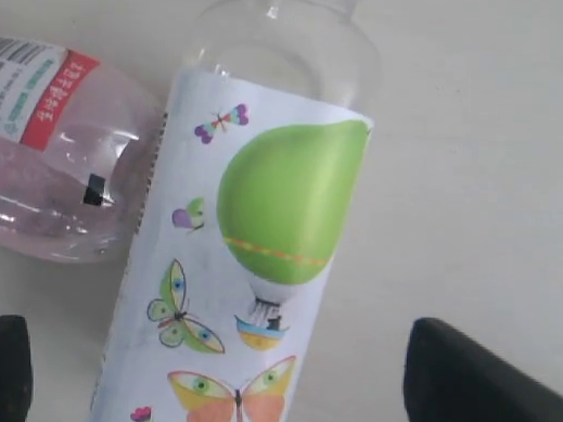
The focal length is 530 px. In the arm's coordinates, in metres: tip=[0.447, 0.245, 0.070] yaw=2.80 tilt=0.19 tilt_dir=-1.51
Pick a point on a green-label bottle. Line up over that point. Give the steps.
Green-label bottle: at (246, 282)
Going straight down, the gripper lands at: (229, 307)
Error right in the image: about 0.004 m
Error up in the image: about 0.007 m
Image right, in the arm's axes = (cos(yaw), sin(yaw)) = (cos(2.80), sin(2.80)) = (-0.942, 0.335)
Image up, in the arm's axes = (-sin(yaw), cos(yaw)) = (-0.335, -0.942)
Move = error right * image right + error up * image up = 0.004 * (-0.942, 0.335) + 0.007 * (-0.335, -0.942) = (-0.006, -0.005) m
New position = tip + move = (0.447, 0.245) + (-0.006, -0.005) = (0.441, 0.240) m
Length of the move = sqrt((-0.006)^2 + (-0.005)^2) = 0.008 m
Lined up already (within 0.02 m)? 0.008 < 0.02, so yes
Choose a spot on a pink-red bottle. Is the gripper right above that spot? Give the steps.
Pink-red bottle: at (2, 153)
Going straight down, the gripper lands at: (229, 307)
Error right in the image: about -0.066 m
Error up in the image: about 0.040 m
Image right, in the arm's axes = (cos(yaw), sin(yaw)) = (cos(2.80), sin(2.80)) = (-0.942, 0.335)
Image up, in the arm's axes = (-sin(yaw), cos(yaw)) = (-0.335, -0.942)
Move = error right * image right + error up * image up = -0.066 * (-0.942, 0.335) + 0.040 * (-0.335, -0.942) = (0.049, -0.060) m
New position = tip + move = (0.447, 0.245) + (0.049, -0.060) = (0.496, 0.185) m
Length of the move = sqrt(0.049^2 + (-0.060)^2) = 0.077 m
Lined up (within 0.02 m)? 0.077 >= 0.02, so no
